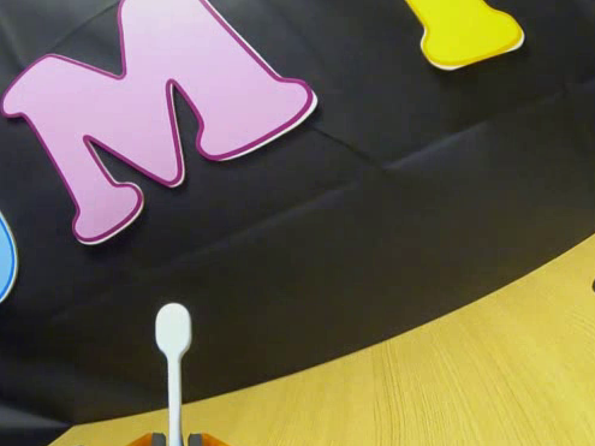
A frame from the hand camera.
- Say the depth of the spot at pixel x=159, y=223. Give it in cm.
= 43.8
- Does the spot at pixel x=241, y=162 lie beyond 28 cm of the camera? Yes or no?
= yes
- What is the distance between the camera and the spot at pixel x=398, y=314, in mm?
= 471
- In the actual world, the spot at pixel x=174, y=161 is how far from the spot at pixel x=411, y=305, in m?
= 0.345
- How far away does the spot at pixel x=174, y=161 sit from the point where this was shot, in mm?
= 421
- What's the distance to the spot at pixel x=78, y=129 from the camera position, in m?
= 0.416
